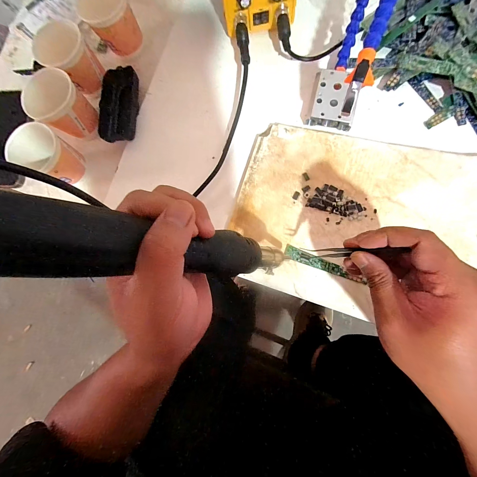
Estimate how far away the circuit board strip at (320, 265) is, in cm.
28.8
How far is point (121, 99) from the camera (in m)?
0.34
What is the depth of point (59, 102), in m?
0.30
